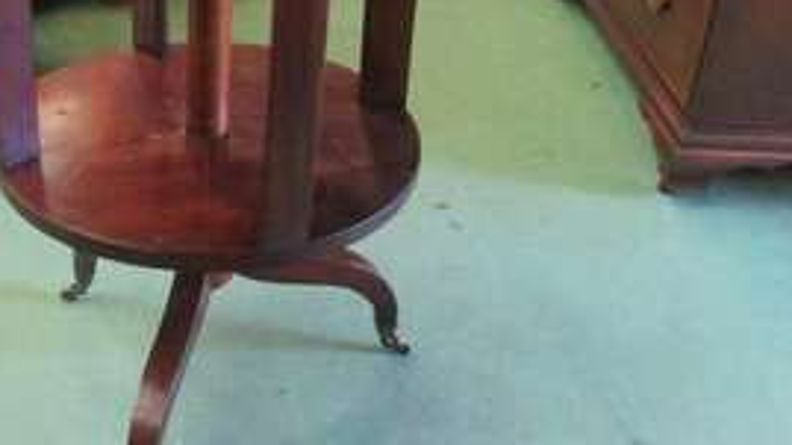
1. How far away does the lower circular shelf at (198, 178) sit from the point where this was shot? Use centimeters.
around 138 centimeters
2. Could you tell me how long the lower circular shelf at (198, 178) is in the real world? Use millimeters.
around 447 millimeters
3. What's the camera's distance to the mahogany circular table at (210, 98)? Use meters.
around 1.44 meters
